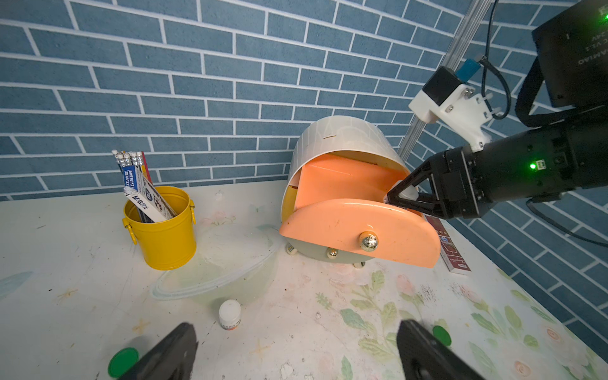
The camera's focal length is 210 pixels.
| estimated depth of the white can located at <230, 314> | 0.338m. |
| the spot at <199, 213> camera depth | 0.516m. |
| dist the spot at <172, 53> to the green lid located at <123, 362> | 0.484m. |
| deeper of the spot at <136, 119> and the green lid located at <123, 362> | The spot at <136, 119>. |
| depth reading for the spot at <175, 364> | 0.076m. |
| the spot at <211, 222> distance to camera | 0.503m. |
